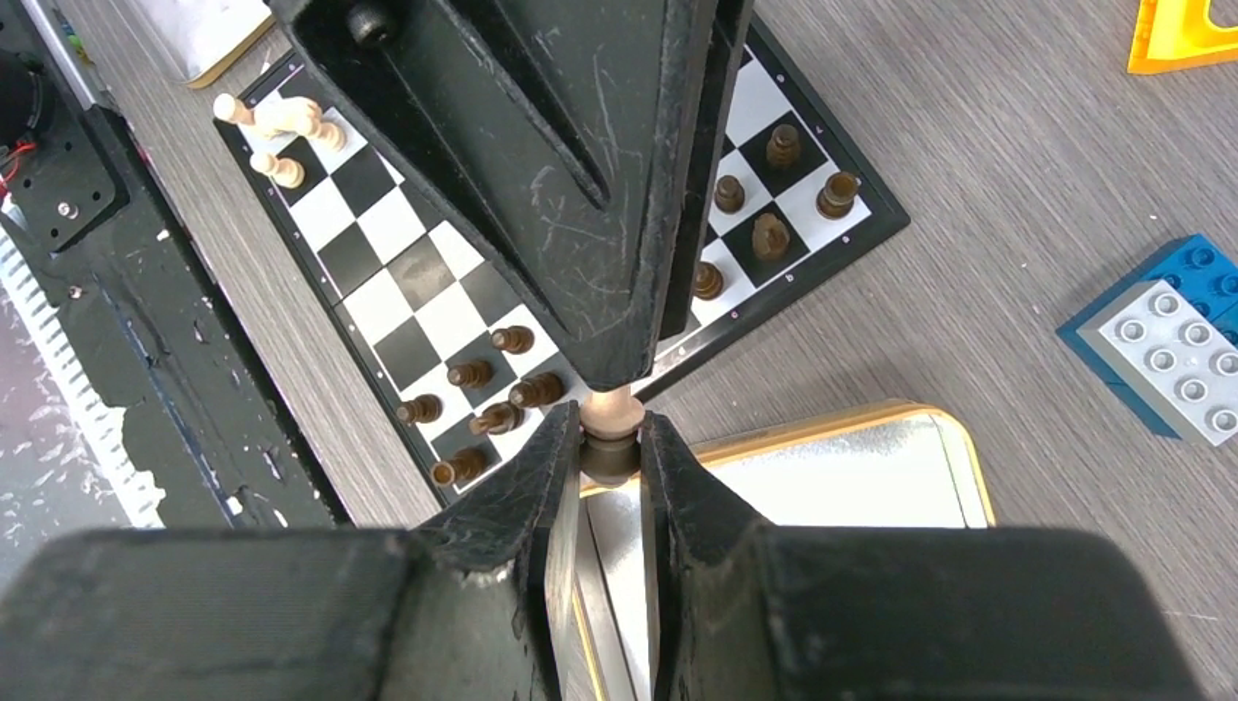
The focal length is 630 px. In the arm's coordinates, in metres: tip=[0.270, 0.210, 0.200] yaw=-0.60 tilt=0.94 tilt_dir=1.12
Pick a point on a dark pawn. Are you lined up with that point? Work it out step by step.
Dark pawn: at (539, 390)
Going straight down, the gripper lands at: (609, 423)
Offset right in the picture ≈ -0.065 m
Offset up in the picture ≈ 0.005 m
Picture right, in the arm's axes = (cos(yaw), sin(yaw)) = (cos(-0.60), sin(-0.60)) = (0.825, -0.565)
Picture up, in the arm's axes = (-sin(yaw), cos(yaw)) = (0.565, 0.825)
Move = offset right · picture right + offset up · picture up = -0.065 · (0.825, -0.565) + 0.005 · (0.565, 0.825) = (-0.051, 0.041) m
New position = tip + move = (0.270, 0.210) + (-0.051, 0.041) = (0.219, 0.251) m
Length of the move = √((-0.051)² + 0.041²) = 0.065 m
Lined up (within 0.02 m)? 0.065 ≥ 0.02, so no
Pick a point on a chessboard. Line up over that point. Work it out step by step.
Chessboard: at (419, 300)
Going straight down, the gripper lands at: (609, 423)
Offset right in the picture ≈ -0.143 m
Offset up in the picture ≈ 0.053 m
Picture right, in the arm's axes = (cos(yaw), sin(yaw)) = (cos(-0.60), sin(-0.60)) = (0.825, -0.565)
Picture up, in the arm's axes = (-sin(yaw), cos(yaw)) = (0.565, 0.825)
Move = offset right · picture right + offset up · picture up = -0.143 · (0.825, -0.565) + 0.053 · (0.565, 0.825) = (-0.088, 0.125) m
New position = tip + move = (0.270, 0.210) + (-0.088, 0.125) = (0.182, 0.335) m
Length of the move = √((-0.088)² + 0.125²) = 0.153 m
Lined up already (within 0.02 m)? 0.153 ≥ 0.02, so no
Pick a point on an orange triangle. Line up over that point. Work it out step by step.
Orange triangle: at (1180, 43)
Going straight down, the gripper lands at: (609, 423)
Offset right in the picture ≈ 0.221 m
Offset up in the picture ≈ 0.161 m
Picture right, in the arm's axes = (cos(yaw), sin(yaw)) = (cos(-0.60), sin(-0.60)) = (0.825, -0.565)
Picture up, in the arm's axes = (-sin(yaw), cos(yaw)) = (0.565, 0.825)
Move = offset right · picture right + offset up · picture up = 0.221 · (0.825, -0.565) + 0.161 · (0.565, 0.825) = (0.273, 0.008) m
New position = tip + move = (0.270, 0.210) + (0.273, 0.008) = (0.543, 0.218) m
Length of the move = √(0.273² + 0.008²) = 0.273 m
Lined up already (within 0.02 m)? 0.273 ≥ 0.02, so no
